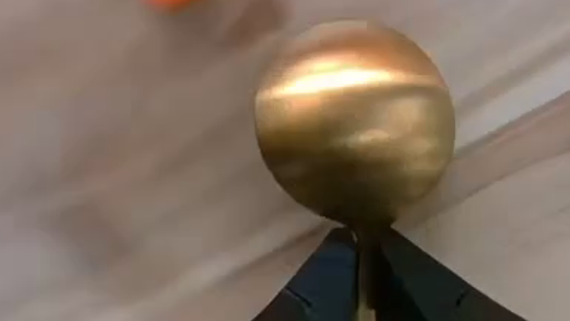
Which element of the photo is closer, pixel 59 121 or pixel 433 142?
pixel 433 142

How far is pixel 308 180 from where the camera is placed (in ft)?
0.291

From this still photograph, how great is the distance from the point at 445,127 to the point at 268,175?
0.042 metres

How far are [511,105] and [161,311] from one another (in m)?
0.097

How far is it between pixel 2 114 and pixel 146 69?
3.2 cm

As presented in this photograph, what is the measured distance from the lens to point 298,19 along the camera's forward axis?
0.339 feet

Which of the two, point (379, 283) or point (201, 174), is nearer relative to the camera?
point (379, 283)

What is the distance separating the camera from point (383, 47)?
8.7cm

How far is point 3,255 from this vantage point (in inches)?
4.45

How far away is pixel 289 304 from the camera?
0.068 meters

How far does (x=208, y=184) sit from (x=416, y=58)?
0.053 meters

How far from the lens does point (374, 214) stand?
9.1 centimetres

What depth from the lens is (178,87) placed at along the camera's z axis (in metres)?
0.106

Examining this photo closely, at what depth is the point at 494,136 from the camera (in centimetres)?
10.9

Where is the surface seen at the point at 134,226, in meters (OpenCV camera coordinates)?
(-0.034, 0.015, 0.112)

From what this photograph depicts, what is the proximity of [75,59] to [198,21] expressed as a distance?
0.089ft

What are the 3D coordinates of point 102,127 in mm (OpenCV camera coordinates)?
(-40, -7, 107)

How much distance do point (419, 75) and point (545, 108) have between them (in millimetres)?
43

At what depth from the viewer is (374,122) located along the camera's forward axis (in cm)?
8.4

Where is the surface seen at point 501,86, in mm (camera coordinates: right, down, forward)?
(50, -17, 107)
